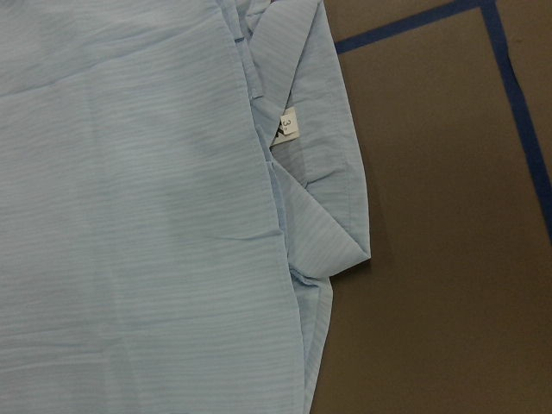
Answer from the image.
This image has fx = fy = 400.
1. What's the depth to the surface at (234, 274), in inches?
It's roughly 12.2 in from the lens.
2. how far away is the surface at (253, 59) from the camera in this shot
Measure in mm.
318 mm, roughly.
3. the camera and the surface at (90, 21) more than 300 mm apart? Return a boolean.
true
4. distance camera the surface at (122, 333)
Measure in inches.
Roughly 13.0 in.
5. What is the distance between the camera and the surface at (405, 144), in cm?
Close to 28.2 cm.
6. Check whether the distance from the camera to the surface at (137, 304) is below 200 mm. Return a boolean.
false
